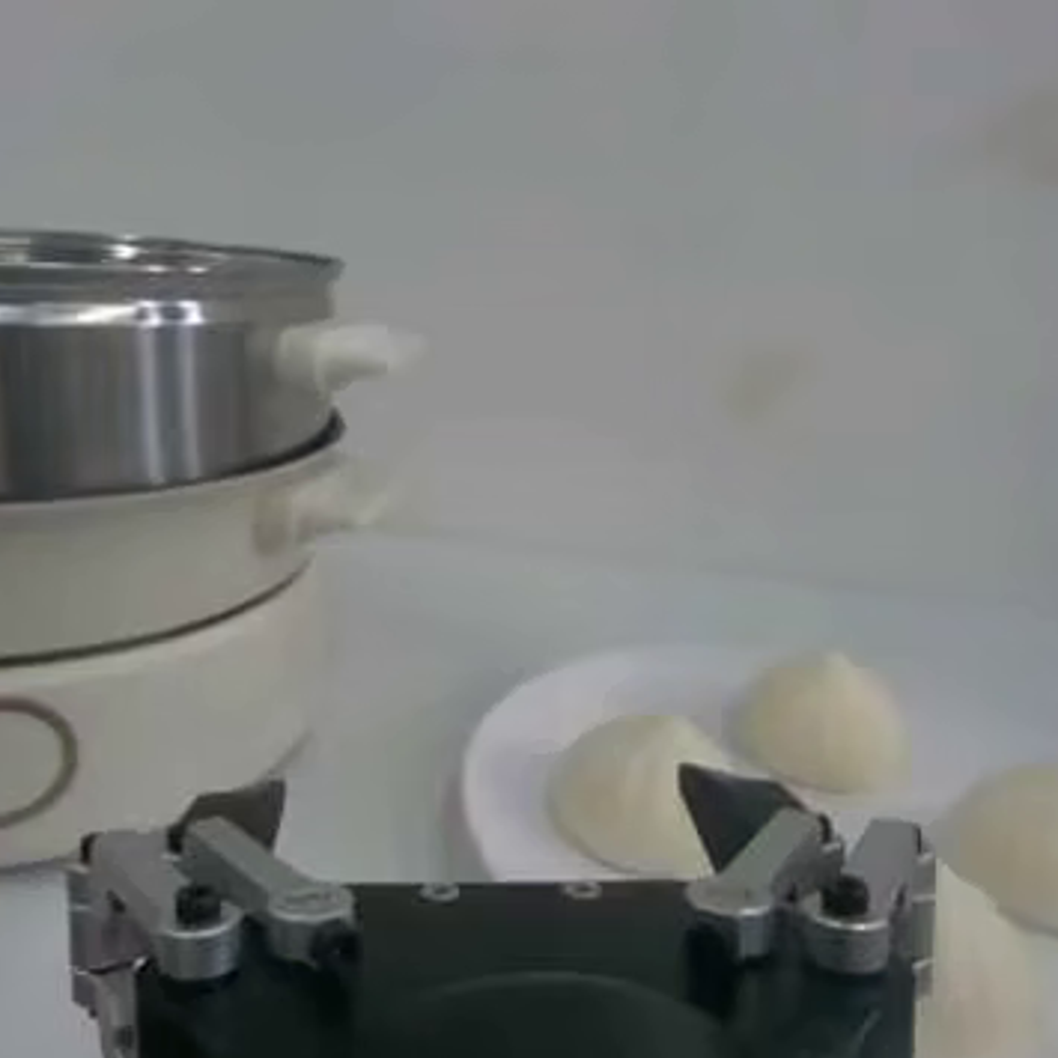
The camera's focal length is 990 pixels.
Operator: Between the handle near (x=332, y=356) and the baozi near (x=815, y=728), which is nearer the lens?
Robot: the handle
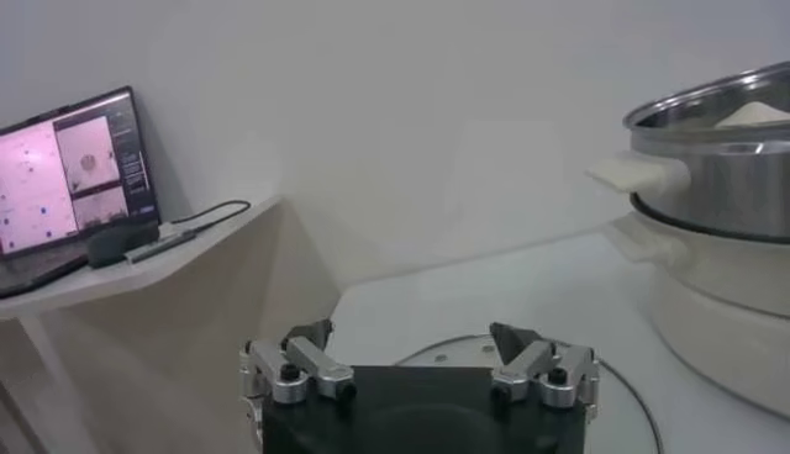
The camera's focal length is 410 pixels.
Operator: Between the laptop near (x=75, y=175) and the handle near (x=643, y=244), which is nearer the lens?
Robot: the handle
